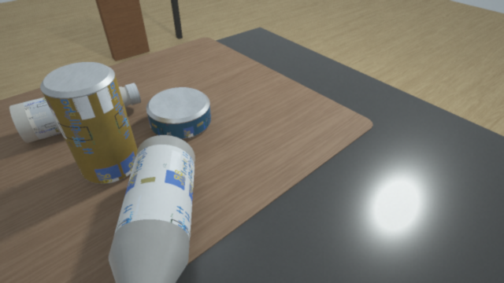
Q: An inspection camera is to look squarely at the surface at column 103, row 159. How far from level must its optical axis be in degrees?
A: 0 deg
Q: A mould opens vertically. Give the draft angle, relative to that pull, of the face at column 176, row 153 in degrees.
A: 58 deg
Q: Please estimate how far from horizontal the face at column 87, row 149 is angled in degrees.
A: 90 deg
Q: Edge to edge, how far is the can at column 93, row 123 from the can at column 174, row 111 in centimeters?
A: 3.6 cm
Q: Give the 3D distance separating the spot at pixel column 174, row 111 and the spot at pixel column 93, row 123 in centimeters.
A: 12.1 cm
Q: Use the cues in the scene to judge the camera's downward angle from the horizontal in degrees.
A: 40 deg
